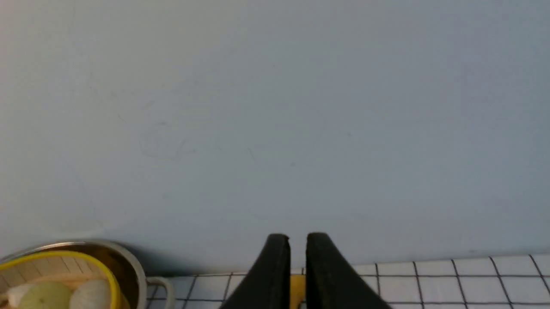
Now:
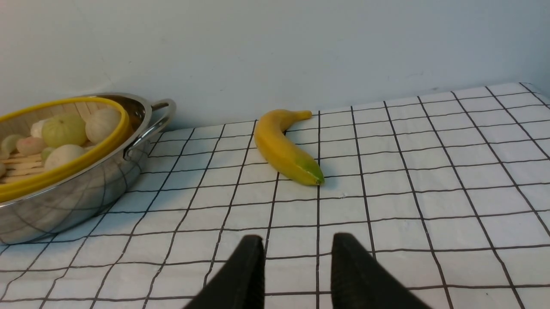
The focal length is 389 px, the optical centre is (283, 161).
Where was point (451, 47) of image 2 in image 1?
[497, 222]
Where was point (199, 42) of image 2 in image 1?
[207, 201]
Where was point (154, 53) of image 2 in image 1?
[154, 207]
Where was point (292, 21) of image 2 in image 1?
[316, 189]
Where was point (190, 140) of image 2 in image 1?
[190, 301]
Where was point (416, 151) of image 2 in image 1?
out of view
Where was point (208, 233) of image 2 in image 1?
out of view
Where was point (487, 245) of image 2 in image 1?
out of view
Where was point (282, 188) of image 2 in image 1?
out of view
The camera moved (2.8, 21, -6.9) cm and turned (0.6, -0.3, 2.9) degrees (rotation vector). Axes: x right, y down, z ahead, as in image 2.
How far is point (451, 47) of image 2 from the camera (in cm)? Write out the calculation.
Match in image 1: (497, 222)
Lens distortion: small
With the camera's turn undone = (497, 222) rotated by (-0.6, 0.3, -2.9) degrees = (503, 215)
Disparity in y = 215 − 47 = 168 px
Pixels from centre = 215 − 161 = 54 px
Depth = (focal length × move down − pixels from centre × move ahead) / disparity = (389 × 21 − 54 × (-6.9)) / 168 = (8169 − (-372.6)) / 168 = 8541.6 / 168 = 50.8 cm
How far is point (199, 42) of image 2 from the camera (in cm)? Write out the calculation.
Match in image 1: (207, 201)
Lens distortion: small
With the camera's turn undone = (207, 201) rotated by (-0.6, 0.3, -2.9) degrees = (211, 209)
Disparity in y = 209 − 42 = 167 px
Pixels from centre = 209 − 161 = 48 px
Depth = (focal length × move down − pixels from centre × move ahead) / disparity = (389 × 21 − 48 × (-6.9)) / 167 = (8169 − (-331.2)) / 167 = 8500.2 / 167 = 50.9 cm
